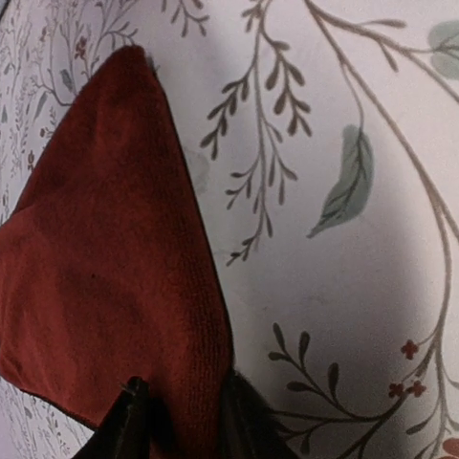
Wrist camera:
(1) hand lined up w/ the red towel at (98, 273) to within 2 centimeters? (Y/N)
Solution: N
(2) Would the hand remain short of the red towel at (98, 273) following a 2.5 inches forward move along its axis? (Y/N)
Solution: N
